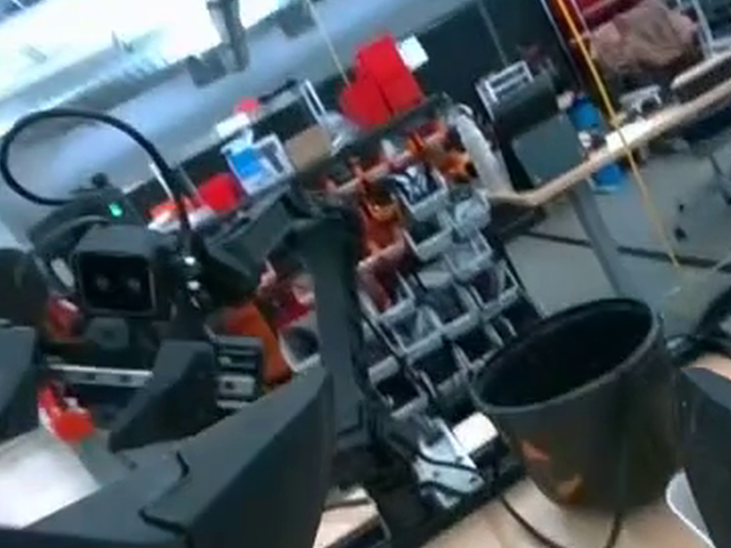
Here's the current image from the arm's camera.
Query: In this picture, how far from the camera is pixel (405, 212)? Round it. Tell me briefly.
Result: Seen from the camera, pixel (405, 212) lies at a depth of 2.3 m.
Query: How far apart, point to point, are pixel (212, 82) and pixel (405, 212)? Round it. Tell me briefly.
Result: The distance from pixel (212, 82) to pixel (405, 212) is 2.7 m.
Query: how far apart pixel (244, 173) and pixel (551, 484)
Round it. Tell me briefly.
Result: Straight-line distance, pixel (244, 173) to pixel (551, 484): 2.0 m.
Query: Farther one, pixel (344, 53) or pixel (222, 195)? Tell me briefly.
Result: Of pixel (344, 53) and pixel (222, 195), the more remote from the camera is pixel (344, 53).
